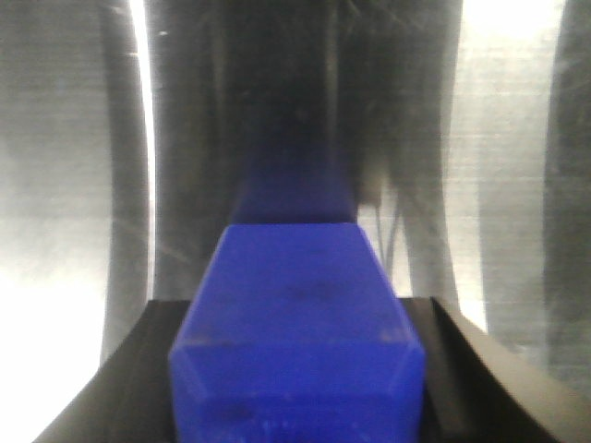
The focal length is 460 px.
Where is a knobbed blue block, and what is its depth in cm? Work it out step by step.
Position in the image: (298, 350)
Opposite edges: (179, 333), (415, 333)
Apparent span = 415 - 179 = 236 px
Physical span ≈ 3.7 cm
Depth = focal length · physical span / apparent span = 460 · 3.7 / 236 = 7.2 cm
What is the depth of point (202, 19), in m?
0.128
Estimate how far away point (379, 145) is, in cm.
13.8
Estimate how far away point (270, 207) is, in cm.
14.5
